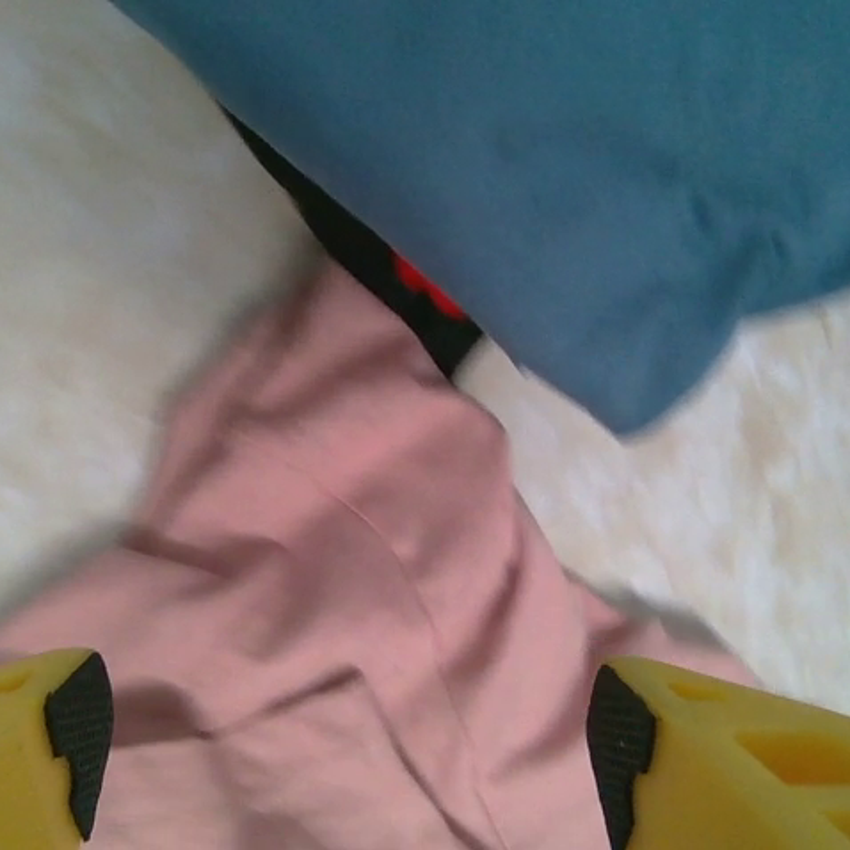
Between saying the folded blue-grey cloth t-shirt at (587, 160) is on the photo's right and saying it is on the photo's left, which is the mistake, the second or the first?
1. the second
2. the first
1
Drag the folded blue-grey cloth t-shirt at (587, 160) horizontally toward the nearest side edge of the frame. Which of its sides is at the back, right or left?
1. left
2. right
1
